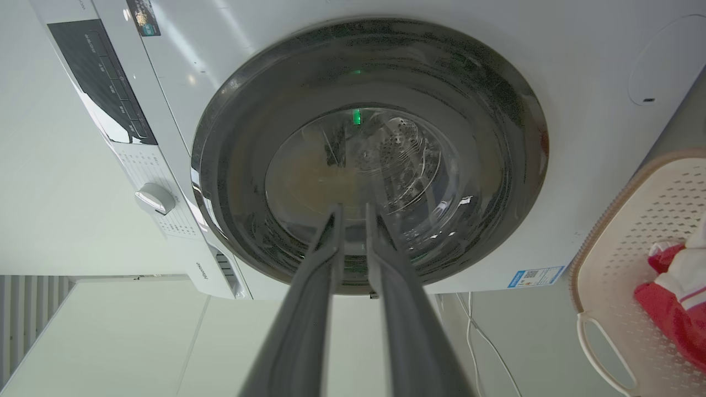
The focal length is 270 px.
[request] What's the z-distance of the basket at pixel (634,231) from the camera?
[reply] About 37.0 centimetres
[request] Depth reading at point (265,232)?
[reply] About 45.2 centimetres
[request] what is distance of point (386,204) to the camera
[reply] About 48.3 centimetres
